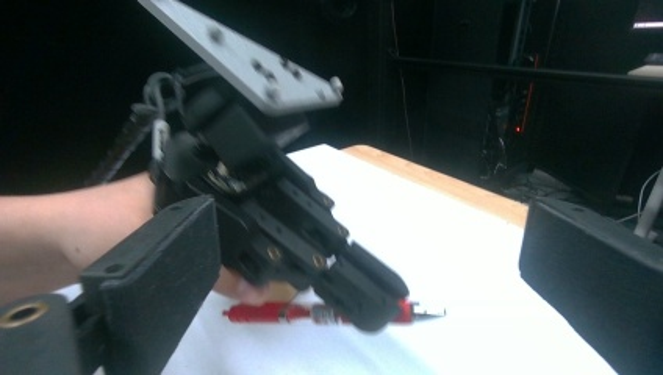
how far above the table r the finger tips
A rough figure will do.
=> 0.18 m
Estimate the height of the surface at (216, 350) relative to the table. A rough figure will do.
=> 0.00 m
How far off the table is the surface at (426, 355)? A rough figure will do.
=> 0.00 m
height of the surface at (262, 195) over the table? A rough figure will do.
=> 0.15 m
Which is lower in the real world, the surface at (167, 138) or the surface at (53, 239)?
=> the surface at (53, 239)
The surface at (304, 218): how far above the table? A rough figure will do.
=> 0.14 m
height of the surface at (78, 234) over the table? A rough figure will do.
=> 0.14 m
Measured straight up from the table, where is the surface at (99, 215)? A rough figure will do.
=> 0.15 m
